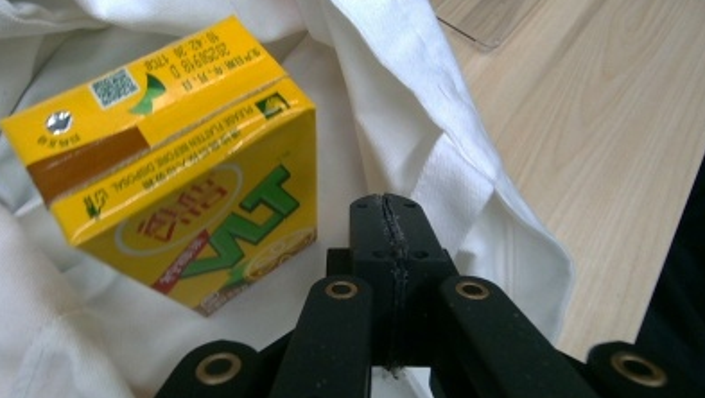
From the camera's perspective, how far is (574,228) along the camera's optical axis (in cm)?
20.8

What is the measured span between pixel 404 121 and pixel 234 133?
0.072m

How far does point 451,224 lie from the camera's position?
0.132 metres

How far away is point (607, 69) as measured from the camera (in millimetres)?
257

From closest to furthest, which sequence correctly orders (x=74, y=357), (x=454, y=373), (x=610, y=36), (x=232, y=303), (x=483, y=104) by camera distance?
(x=454, y=373) < (x=74, y=357) < (x=232, y=303) < (x=483, y=104) < (x=610, y=36)

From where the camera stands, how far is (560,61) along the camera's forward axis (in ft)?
0.839

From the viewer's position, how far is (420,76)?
5.32 inches

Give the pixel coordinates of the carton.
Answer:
(182, 167)

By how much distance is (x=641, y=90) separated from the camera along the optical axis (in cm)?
25.1

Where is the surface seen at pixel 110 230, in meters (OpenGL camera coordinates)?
(-0.053, -0.007, -0.084)

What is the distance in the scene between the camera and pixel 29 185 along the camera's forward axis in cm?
17.5

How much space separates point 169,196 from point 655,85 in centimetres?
30.0

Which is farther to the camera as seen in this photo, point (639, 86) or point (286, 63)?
point (639, 86)

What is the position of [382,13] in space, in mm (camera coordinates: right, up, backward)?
(11, 66, -138)

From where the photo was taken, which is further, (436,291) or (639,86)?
(639,86)

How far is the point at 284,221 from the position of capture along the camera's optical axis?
14.7 cm

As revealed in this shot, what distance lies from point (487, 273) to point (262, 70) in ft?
0.338

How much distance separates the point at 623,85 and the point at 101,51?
0.985ft
